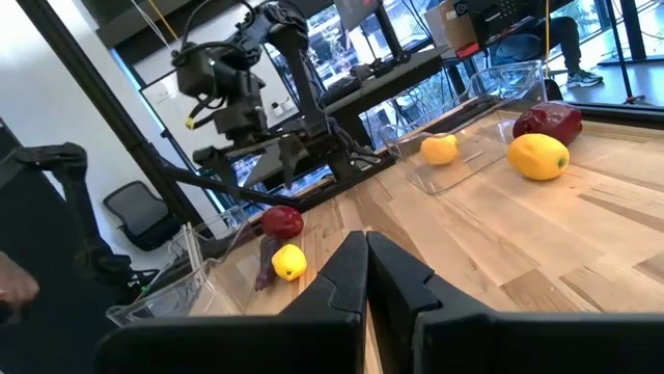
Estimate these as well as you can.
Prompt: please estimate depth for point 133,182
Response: about 317.1 cm

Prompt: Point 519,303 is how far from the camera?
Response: about 28.9 cm

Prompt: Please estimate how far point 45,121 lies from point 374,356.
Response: about 358.0 cm

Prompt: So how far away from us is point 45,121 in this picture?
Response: about 278.7 cm

